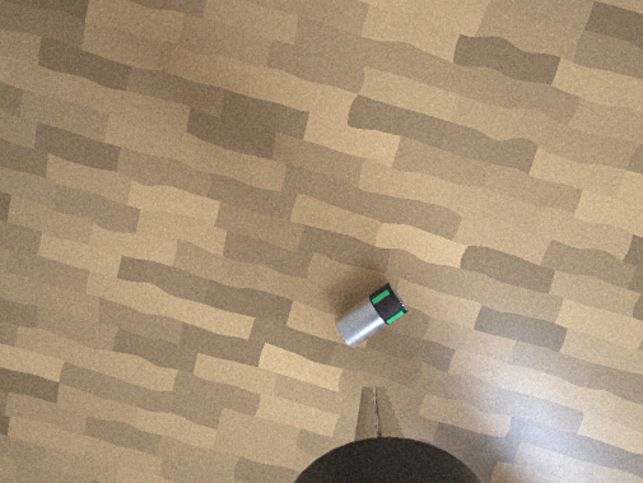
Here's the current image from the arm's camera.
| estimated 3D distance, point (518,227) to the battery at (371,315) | 13.1 cm |
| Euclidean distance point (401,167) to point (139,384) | 28.2 cm |
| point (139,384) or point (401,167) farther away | Point (139,384) |
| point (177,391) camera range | 28.3 cm |
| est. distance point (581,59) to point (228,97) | 25.7 cm |
